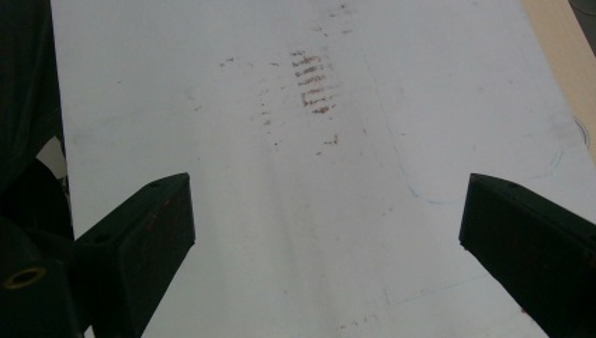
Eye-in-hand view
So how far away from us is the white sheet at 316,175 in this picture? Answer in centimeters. 28.9
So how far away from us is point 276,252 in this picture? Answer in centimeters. 27.1
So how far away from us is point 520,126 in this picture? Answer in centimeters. 31.9
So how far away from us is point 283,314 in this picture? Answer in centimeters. 26.0
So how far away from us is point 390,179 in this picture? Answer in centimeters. 29.4
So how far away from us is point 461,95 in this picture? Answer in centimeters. 32.1
